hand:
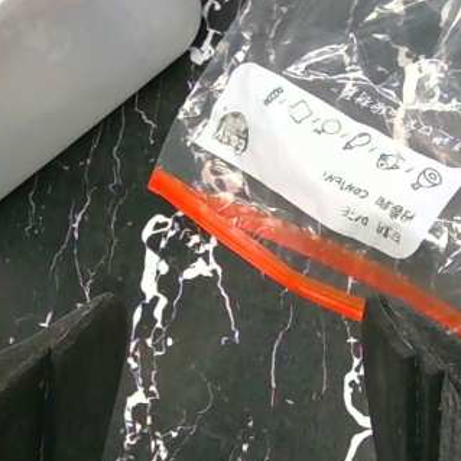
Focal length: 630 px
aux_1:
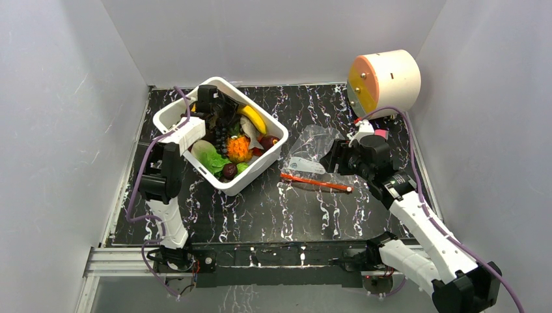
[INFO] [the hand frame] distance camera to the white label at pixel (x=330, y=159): 28.5 centimetres
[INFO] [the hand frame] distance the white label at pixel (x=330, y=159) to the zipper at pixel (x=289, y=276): 5.9 centimetres
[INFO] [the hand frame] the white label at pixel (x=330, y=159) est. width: 4.9 centimetres
